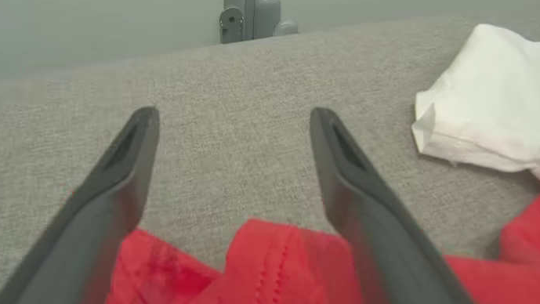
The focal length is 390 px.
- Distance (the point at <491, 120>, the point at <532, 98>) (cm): 3.3
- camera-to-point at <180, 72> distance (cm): 23.2
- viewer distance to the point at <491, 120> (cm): 18.5
